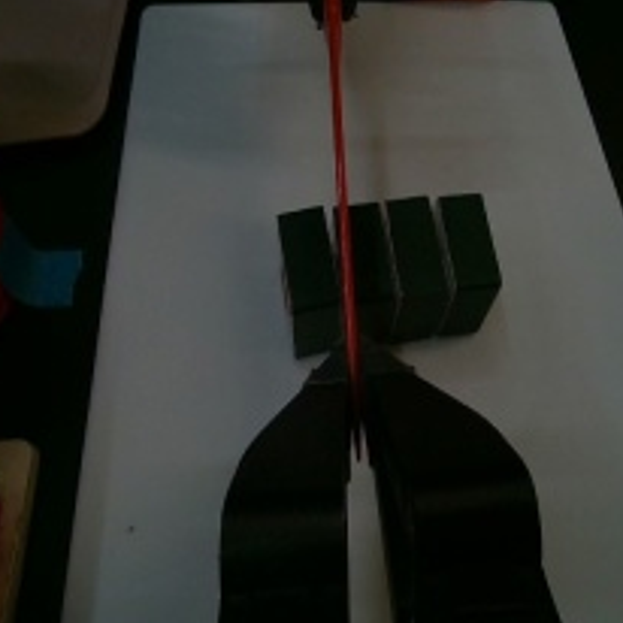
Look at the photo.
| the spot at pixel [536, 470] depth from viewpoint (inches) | 7.3 |
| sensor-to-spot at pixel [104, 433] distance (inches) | 7.7 |
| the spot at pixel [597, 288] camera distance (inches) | 8.4 |
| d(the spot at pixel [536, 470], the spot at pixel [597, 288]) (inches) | 3.0 |
